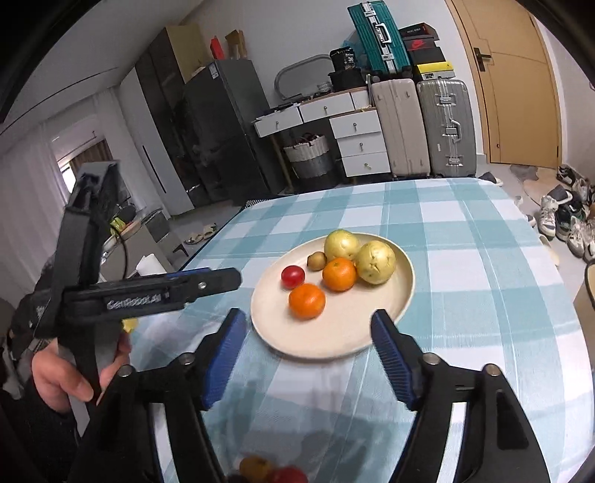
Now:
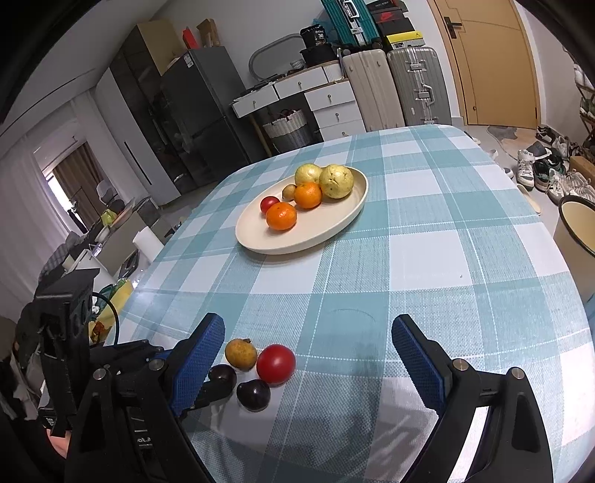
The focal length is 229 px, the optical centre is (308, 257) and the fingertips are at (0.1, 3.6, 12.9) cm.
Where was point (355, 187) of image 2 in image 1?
[396, 270]
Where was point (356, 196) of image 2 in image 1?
[396, 282]
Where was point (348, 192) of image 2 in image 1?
[388, 277]
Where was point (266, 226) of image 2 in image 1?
[286, 304]
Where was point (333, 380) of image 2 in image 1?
out of view
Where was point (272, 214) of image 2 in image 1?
[297, 300]
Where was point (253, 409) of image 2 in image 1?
out of view
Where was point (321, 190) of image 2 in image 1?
[357, 272]
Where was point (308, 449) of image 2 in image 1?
out of view
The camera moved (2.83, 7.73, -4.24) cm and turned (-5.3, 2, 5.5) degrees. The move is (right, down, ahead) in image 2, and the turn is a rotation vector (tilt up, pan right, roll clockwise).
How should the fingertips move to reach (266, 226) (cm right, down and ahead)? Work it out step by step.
Same point in image 1: (286, 304)
Lens distortion: small
Corrected for the turn = (286, 304) rotated by (5.3, -2, -5.5) degrees = (282, 285)
Shift in y = 285 - 226 = 59 px
Pixels from centre = 285 - 257 = 28 px
Depth = (focal length * move down - pixels from centre * move ahead) / shift = (229 * 7.73 - 28 * (-4.24)) / 59 = (1770.17 - (-118.72)) / 59 = 1888.89 / 59 = 32.0 cm
Right of the camera = (x - centre x) * depth / focal length = (266 - 308) * 32.0 / 229 = -5.9 cm
Down from the camera = (y - centre y) * depth / focal length = (226 - 257) * 32.0 / 229 = -4.3 cm
From the fingertips = (right, down, depth) - fingertips = (-5.9, -4.3, 32.0) - (0.1, 3.6, 12.9) = (-6.0, -7.9, 19.1) cm
If I closed now, would that point be between the fingertips? no
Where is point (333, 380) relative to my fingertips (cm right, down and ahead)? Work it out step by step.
Same point in image 1: out of view, so can't triangulate
Depth ~ 14.5 cm
Right of the camera ~ 1.8 cm
Down from the camera ~ 8.7 cm
From the fingertips = (right, down, depth) - fingertips = (1.8, 8.7, 14.5) - (0.1, 3.6, 12.9) = (1.7, 5.1, 1.6) cm
If I closed now, would that point be between the fingertips? no
